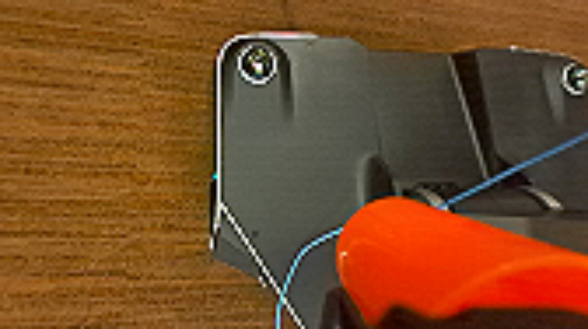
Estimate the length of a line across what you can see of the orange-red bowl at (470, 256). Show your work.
Real size ≈ 8.8 cm
Endpoints: (337, 263), (568, 251)
Size in the image = √((568 − 337)² + (263 − 251)²) = 231 px
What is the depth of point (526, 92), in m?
0.53
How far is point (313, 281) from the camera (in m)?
0.39
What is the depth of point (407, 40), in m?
0.66
